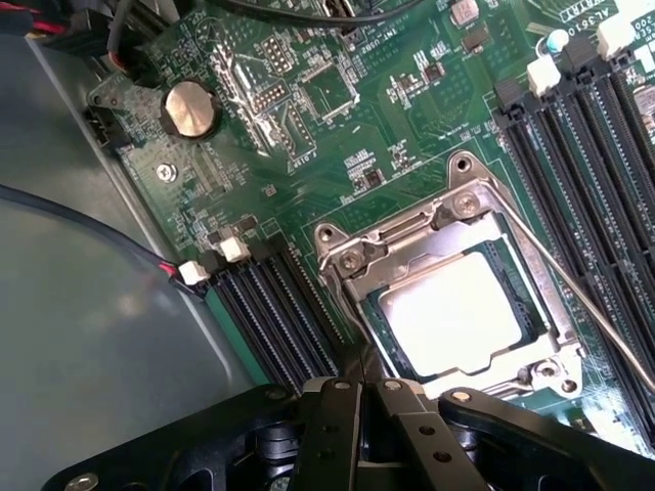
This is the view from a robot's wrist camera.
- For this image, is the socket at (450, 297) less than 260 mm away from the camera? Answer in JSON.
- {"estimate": true}
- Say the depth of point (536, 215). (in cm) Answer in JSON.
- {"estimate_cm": 14.0}
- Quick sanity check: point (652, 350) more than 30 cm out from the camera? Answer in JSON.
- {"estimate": false}
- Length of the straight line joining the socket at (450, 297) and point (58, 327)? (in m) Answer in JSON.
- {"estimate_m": 0.128}
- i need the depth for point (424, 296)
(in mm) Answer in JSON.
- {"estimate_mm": 150}
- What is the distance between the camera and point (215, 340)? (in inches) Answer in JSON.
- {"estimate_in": 6.9}
